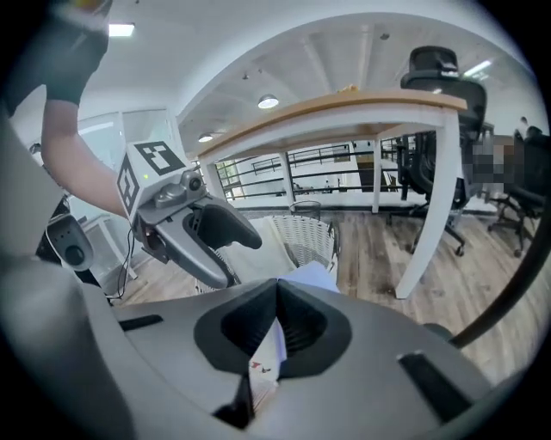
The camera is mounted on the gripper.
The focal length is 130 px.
**What is the distance between the camera and the spot at (175,271)?**
About 3.1 ft

**What is the distance between the camera and the spot at (225,103)?**
About 11.0 ft

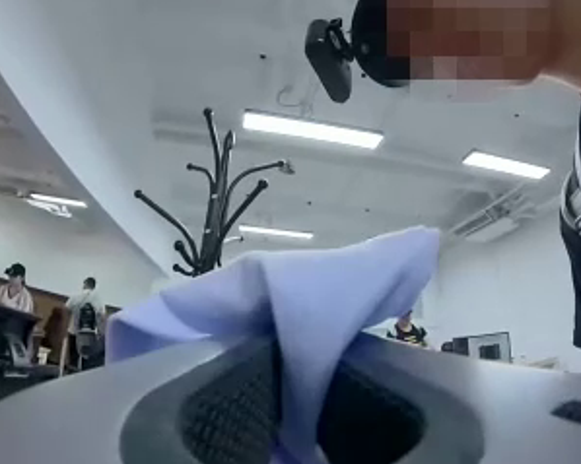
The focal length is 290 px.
**What is the distance between the camera and the spot at (416,171)?**
About 12.6 ft

**What is the distance between the camera and the spot at (234,55)?**
About 8.2 ft

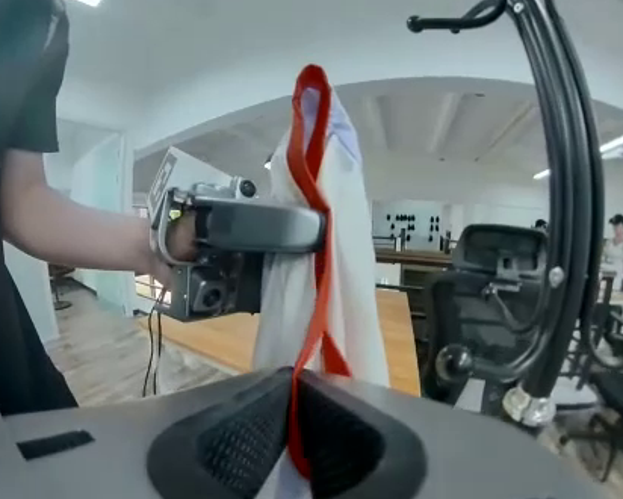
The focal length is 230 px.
**What is the distance between the camera and the spot at (183,351)?**
About 2.2 ft

**What is the distance between the camera and the spot at (123,109)?**
About 6.6 ft

